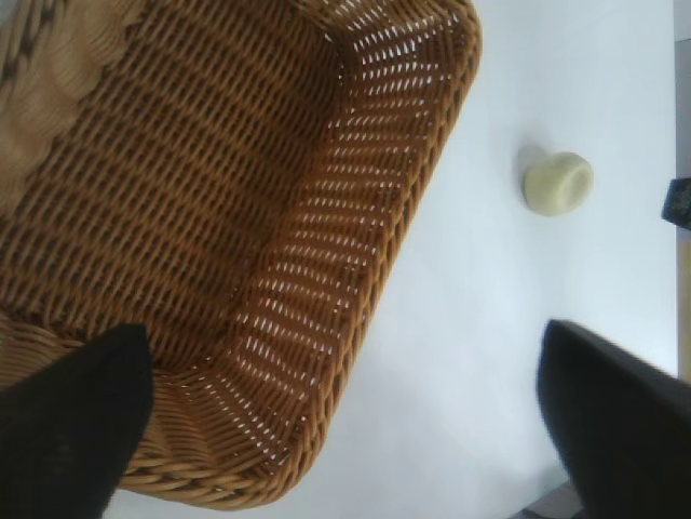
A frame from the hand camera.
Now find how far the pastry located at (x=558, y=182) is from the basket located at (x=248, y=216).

around 0.278 m

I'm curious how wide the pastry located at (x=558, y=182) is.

around 0.059 m

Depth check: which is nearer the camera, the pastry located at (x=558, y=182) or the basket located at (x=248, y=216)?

the basket

